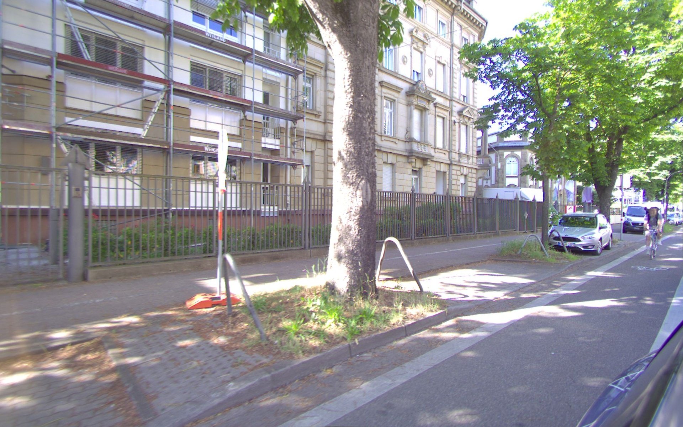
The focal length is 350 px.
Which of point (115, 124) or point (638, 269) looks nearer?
point (638, 269)

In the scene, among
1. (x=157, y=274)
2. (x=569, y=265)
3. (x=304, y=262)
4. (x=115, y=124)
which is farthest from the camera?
(x=115, y=124)

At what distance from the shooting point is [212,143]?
46.3ft

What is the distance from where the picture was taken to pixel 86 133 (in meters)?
10.3

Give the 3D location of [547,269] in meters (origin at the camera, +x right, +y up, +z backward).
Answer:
(5.53, -1.52, -9.28)

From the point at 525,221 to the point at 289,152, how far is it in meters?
14.7

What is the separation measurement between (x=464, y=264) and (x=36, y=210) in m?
12.3

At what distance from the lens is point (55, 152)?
10.7 metres

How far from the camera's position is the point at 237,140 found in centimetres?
1474

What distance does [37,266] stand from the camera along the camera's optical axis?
7.33 m

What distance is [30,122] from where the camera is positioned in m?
10.3

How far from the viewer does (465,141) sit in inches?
1102

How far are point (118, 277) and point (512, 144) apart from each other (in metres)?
38.9

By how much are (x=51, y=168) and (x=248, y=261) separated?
13.6ft

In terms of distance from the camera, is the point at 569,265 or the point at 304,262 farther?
the point at 569,265

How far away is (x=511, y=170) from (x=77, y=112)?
37.9 m

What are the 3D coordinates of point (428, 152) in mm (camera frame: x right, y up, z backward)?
(6091, 3689, -23635)

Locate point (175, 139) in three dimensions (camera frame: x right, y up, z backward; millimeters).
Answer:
(-5962, 2492, -13044)

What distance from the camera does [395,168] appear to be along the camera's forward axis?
22080 mm

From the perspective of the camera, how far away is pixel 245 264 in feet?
27.2

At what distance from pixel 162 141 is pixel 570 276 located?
12.5 metres

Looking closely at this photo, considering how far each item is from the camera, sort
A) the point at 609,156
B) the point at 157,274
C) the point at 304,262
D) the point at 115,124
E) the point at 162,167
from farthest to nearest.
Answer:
the point at 609,156
the point at 162,167
the point at 115,124
the point at 304,262
the point at 157,274

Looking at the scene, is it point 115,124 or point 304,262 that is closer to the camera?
point 304,262
